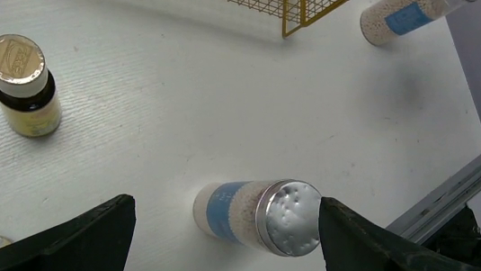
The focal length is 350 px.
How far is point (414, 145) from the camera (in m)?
0.56
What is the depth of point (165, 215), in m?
0.37
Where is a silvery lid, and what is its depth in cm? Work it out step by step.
Location: (289, 205)
Edge pixels: (287, 255), (289, 180)
Size in pixels = sqrt((289 - 287)^2 + (255 - 180)^2) = 75 px
Real size ≈ 5.4 cm
Distance = focal length * real size / size in pixels = 350 * 5.4 / 75 = 25.2 cm
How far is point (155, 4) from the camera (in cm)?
38.1
